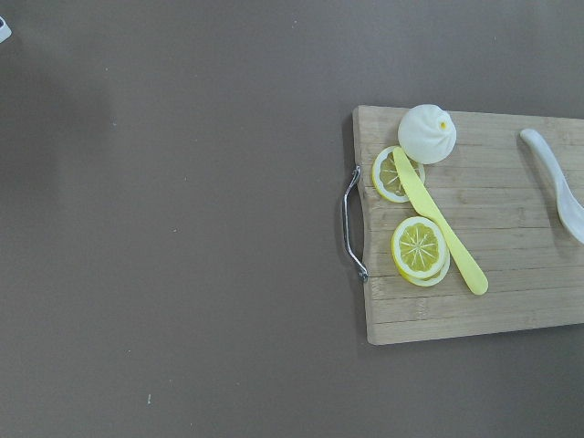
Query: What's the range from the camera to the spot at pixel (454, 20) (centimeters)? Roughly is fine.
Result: 50 centimetres.
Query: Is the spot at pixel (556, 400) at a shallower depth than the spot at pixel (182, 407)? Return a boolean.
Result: False
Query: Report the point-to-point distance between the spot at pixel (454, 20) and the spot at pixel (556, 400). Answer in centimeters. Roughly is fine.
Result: 44 centimetres.
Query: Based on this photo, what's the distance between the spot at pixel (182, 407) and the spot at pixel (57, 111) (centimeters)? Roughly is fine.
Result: 28 centimetres.
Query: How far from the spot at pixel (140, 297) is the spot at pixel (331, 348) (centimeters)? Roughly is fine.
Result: 18 centimetres.
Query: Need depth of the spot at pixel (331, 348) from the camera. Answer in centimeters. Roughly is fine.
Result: 41 centimetres.
